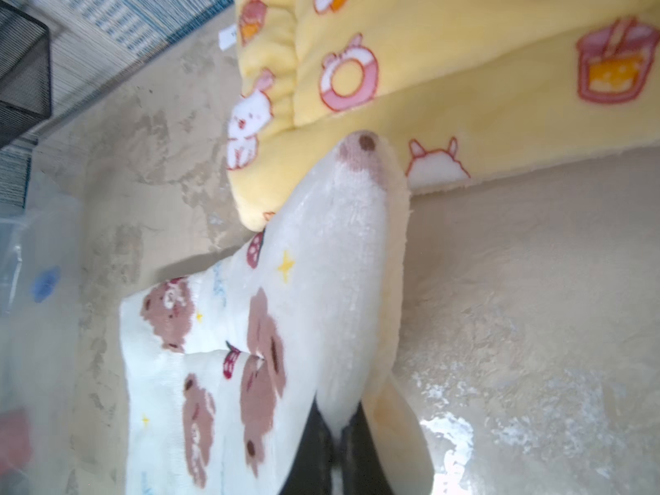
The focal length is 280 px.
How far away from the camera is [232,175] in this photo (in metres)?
0.249

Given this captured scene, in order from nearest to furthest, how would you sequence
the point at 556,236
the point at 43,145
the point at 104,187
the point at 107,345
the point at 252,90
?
the point at 556,236 < the point at 252,90 < the point at 107,345 < the point at 104,187 < the point at 43,145

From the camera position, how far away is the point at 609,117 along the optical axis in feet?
0.449

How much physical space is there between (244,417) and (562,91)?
27.6 centimetres

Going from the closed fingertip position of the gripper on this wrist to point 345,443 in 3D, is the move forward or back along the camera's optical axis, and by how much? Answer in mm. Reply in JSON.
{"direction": "back", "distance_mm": 25}

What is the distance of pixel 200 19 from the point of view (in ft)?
1.288

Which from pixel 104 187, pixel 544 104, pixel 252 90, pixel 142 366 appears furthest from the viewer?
pixel 104 187

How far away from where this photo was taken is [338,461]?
0.223ft

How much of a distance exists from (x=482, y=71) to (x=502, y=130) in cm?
4.1

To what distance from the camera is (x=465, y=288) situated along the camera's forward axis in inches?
7.70

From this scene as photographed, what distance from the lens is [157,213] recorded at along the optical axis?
37.3 cm

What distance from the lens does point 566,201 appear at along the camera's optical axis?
0.172 meters

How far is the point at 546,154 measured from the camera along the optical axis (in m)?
0.155

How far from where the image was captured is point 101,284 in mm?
425

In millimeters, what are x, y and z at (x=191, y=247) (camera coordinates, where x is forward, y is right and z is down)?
(334, -165, 0)

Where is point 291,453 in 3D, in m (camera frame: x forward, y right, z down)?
(0.107, -0.014, 0.073)

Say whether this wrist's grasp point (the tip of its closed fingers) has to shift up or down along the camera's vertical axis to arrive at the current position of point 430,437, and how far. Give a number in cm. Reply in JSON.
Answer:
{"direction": "down", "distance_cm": 7.6}

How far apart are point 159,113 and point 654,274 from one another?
0.519 m

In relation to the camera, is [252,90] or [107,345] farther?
[107,345]

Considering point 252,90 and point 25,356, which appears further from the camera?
point 25,356

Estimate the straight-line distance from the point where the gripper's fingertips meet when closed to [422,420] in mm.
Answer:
141

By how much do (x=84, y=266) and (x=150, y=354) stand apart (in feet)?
0.897

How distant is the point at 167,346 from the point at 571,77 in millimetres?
367

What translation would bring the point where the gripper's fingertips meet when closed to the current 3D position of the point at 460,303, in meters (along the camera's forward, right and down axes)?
(0.100, 0.091, -0.013)

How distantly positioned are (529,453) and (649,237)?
13.7 cm

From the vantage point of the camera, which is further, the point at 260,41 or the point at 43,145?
the point at 43,145

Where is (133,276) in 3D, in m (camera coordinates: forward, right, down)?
(0.387, -0.271, 0.037)
